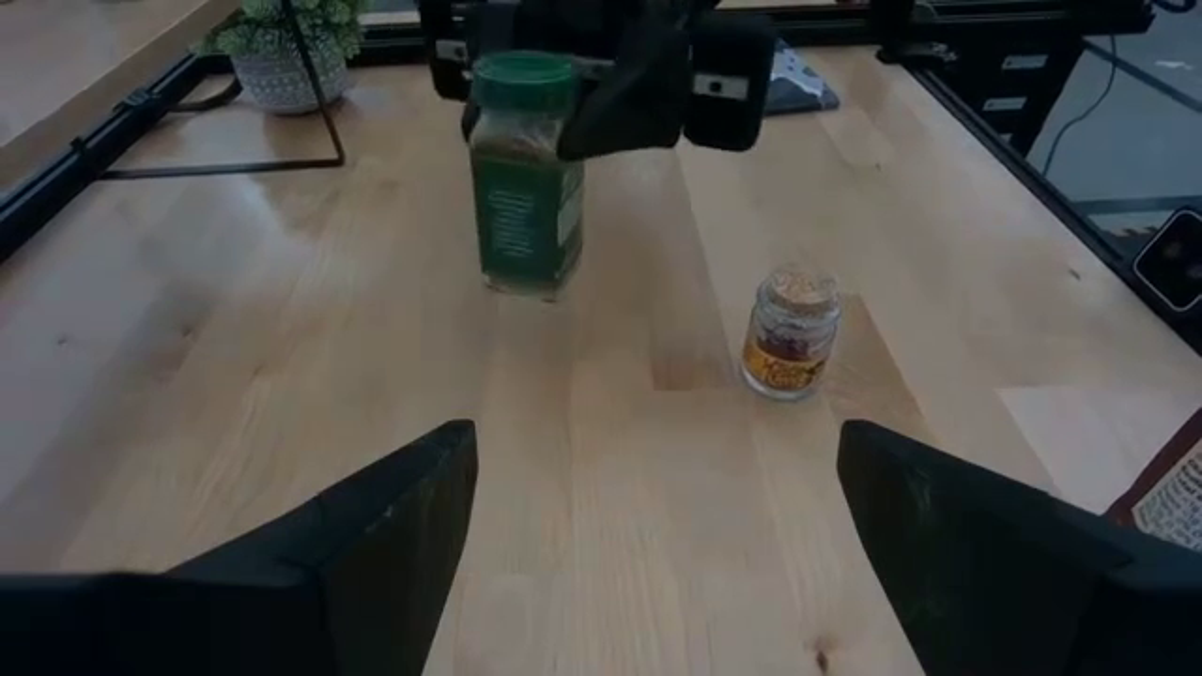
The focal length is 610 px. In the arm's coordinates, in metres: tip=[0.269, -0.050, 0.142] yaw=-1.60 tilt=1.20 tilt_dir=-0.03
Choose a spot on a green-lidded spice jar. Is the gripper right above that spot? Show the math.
Green-lidded spice jar: pixel (523, 173)
Going straight down, the gripper lands: below the image
Gap right in the image ≈ -0.045 m
Gap up in the image ≈ 0.170 m
Image right, in the arm's axes = (cos(yaw), sin(yaw)) = (cos(-1.60), sin(-1.60)) = (-0.029, -1.000)
Image up, in the arm's axes = (-sin(yaw), cos(yaw)) = (1.000, -0.029)
Move = gap right · image right + gap up · image up = -0.045 · (-0.029, -1.000) + 0.170 · (1.000, -0.029) = (0.171, 0.040) m
New position = tip + move = (0.269, -0.050) + (0.171, 0.040) = (0.440, -0.010) m
Distance to move = √(0.171² + 0.040²) = 0.176 m
Lined up (within 0.02 m)? 0.176 ≥ 0.02, so no
